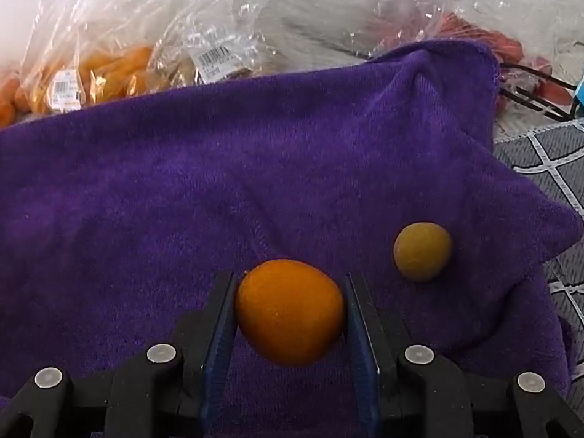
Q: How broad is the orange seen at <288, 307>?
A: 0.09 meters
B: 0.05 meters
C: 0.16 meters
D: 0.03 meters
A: D
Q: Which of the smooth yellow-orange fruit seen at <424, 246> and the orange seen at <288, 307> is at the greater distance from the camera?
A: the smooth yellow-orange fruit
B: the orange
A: A
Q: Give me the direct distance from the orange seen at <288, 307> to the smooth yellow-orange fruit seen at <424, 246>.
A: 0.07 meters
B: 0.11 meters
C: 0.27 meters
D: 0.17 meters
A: A
